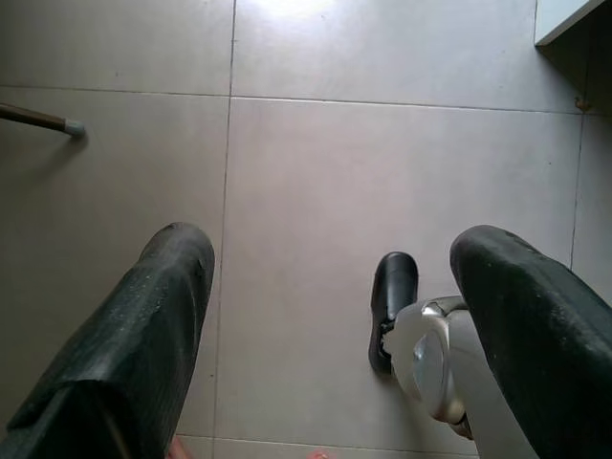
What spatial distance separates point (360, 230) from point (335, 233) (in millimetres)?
42

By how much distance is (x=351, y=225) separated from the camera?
2.095 feet

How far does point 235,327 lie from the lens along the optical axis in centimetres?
66.0

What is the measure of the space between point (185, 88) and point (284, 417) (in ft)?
1.912

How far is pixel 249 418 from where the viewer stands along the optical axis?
2.161 ft

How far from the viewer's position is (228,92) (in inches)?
25.57

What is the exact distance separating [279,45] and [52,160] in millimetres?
437

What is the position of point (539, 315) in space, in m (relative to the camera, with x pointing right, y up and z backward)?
(0.039, -0.015, -0.066)

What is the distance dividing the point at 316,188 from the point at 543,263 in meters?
0.575

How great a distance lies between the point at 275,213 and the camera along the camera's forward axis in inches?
25.76

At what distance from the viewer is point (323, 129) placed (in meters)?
0.646

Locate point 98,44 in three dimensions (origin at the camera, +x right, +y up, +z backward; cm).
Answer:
(-36.3, 30.8, -65.2)

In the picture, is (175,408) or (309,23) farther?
(309,23)

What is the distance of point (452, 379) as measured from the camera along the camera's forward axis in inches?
10.71

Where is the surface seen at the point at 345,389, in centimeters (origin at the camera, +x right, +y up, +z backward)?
(5.6, -27.4, -65.1)

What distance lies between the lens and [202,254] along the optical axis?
0.090m

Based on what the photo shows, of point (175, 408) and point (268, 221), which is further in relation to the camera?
point (268, 221)

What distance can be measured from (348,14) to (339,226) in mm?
347

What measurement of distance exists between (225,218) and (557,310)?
24.61 inches

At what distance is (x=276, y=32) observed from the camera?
0.642 metres

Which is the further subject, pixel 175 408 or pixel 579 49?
pixel 579 49
